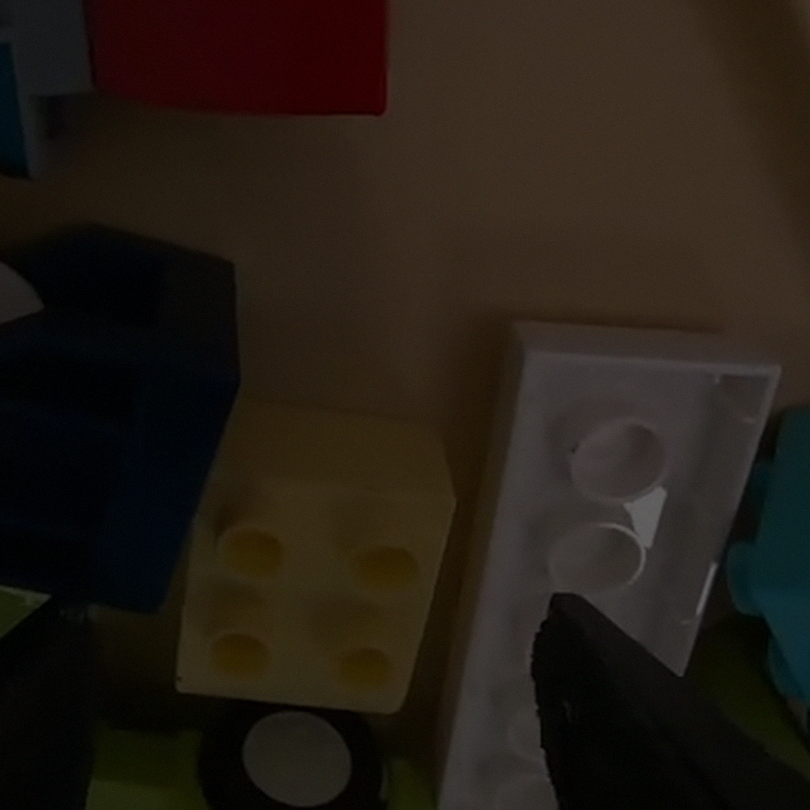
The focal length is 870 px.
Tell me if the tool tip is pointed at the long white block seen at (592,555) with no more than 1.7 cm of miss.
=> no
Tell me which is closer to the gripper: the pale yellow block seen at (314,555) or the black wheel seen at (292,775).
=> pale yellow block
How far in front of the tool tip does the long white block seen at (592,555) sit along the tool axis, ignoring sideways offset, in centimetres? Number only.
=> 2.7
